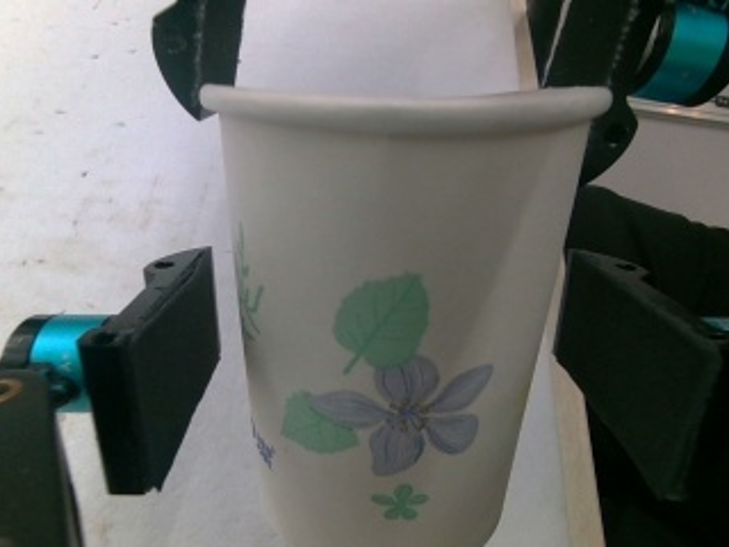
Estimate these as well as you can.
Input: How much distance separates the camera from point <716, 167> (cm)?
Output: 101.9
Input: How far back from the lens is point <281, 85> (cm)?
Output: 24.9
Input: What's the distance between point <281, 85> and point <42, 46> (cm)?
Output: 13.5
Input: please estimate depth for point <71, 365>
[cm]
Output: 6.8
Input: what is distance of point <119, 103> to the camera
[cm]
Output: 23.9
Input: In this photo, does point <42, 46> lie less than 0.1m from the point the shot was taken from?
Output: No
